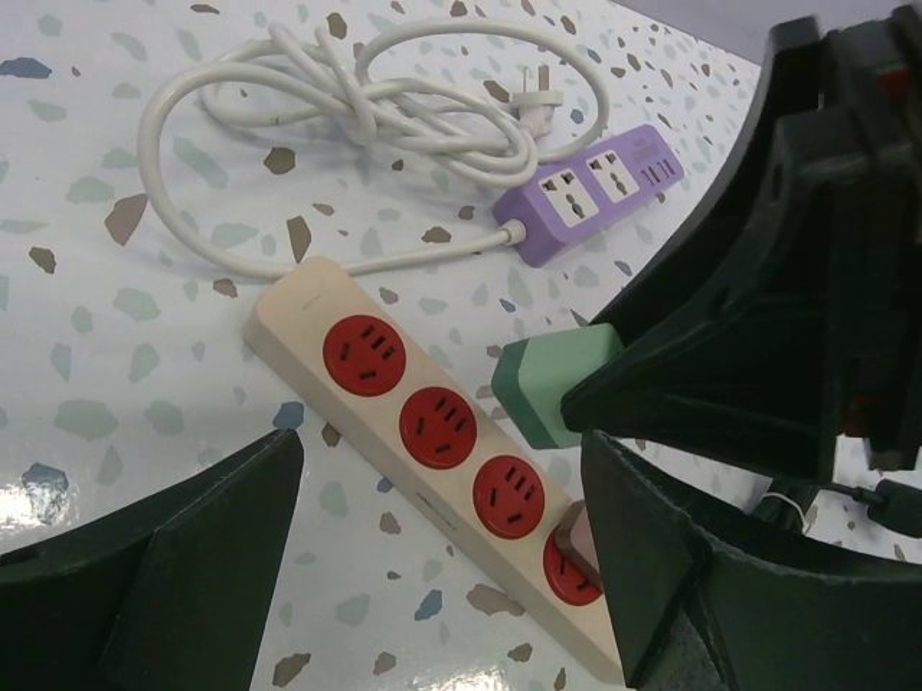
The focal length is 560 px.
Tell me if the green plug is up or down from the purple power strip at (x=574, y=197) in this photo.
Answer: down
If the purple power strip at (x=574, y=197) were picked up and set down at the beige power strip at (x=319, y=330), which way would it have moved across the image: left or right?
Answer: left
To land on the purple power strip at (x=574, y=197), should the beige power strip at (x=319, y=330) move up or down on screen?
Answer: up
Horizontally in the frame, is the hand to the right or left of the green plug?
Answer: left
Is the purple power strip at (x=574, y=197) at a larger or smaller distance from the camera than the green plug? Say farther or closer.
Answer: farther
